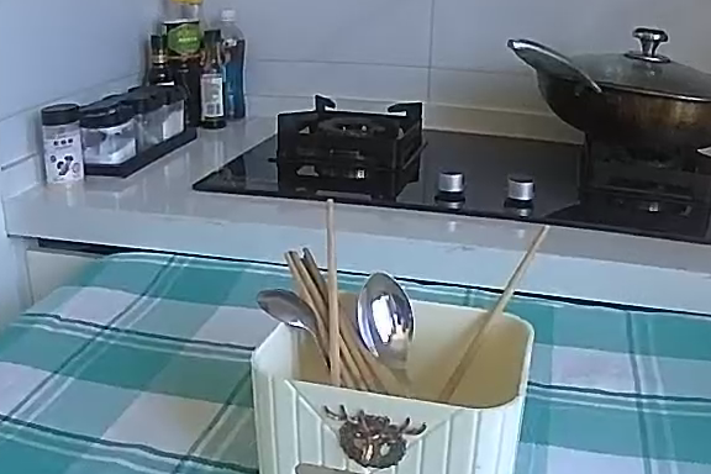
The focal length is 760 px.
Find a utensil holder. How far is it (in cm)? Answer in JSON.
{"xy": [357, 469], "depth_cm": 43.9}
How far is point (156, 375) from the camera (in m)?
0.65
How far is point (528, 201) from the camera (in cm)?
93.5
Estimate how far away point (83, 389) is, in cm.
62.6
